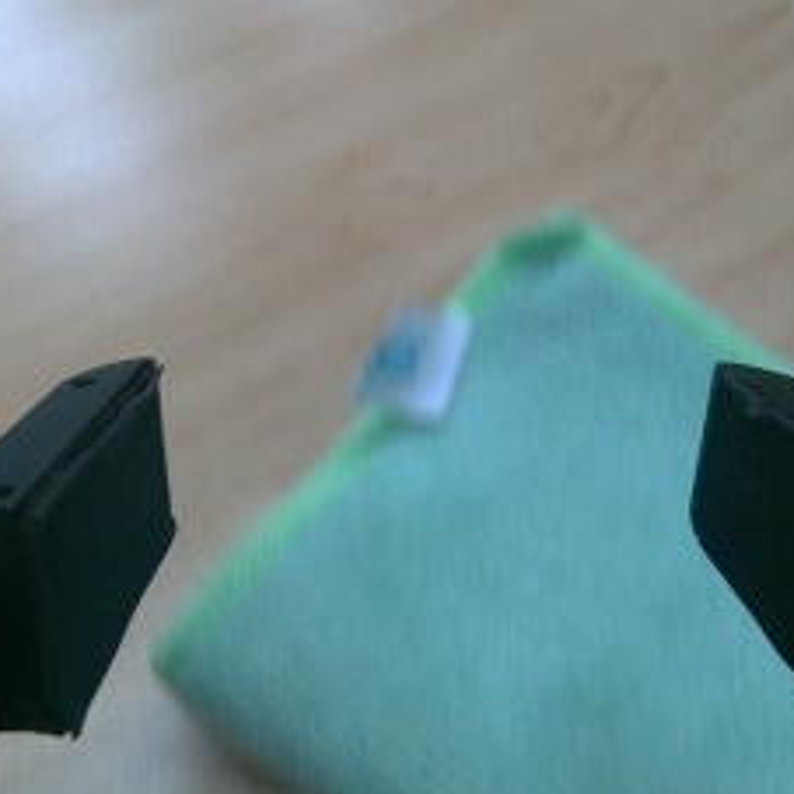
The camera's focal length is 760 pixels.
breadth of the white tag (centimetres): 2
3D dist the green cloth at [554, 613] to the white tag at [417, 362] (centimetres): 6
